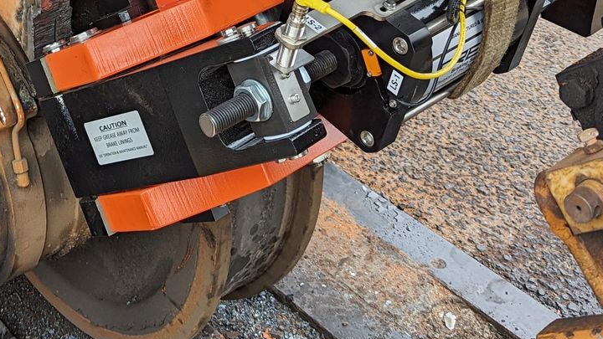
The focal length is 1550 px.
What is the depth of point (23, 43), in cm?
206.1
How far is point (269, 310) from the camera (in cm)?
261.4
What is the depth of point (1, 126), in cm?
209.2
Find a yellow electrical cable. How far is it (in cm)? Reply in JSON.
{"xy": [387, 59], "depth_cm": 177.8}
